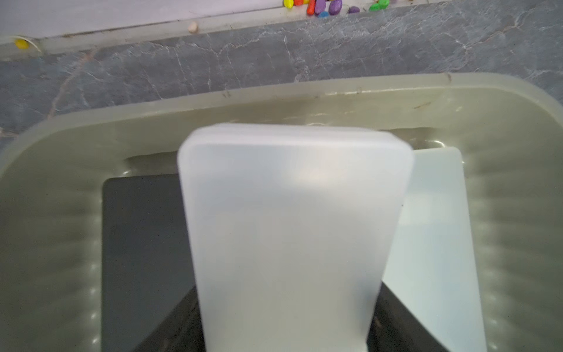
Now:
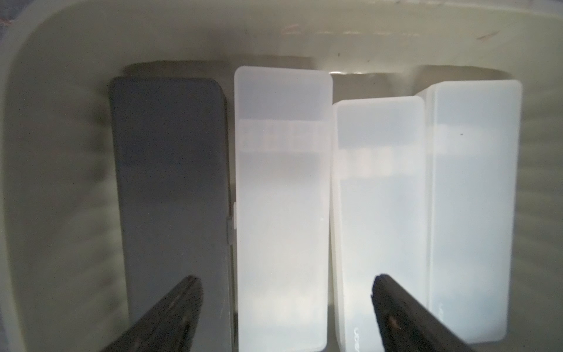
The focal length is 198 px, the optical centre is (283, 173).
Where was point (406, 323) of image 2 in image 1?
on the gripper
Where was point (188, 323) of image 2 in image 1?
on the gripper
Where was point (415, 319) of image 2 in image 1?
on the gripper
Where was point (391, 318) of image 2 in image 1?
on the gripper
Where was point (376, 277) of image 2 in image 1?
moved
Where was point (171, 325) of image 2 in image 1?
on the gripper
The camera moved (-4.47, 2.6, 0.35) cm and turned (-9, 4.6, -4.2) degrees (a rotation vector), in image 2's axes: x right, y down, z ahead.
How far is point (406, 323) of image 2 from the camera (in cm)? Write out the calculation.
Match in image 1: it moves with the camera, so can't triangulate
Depth ~ 7.0 cm
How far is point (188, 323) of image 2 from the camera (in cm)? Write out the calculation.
Match in image 1: it moves with the camera, so can't triangulate
Depth ~ 9.2 cm
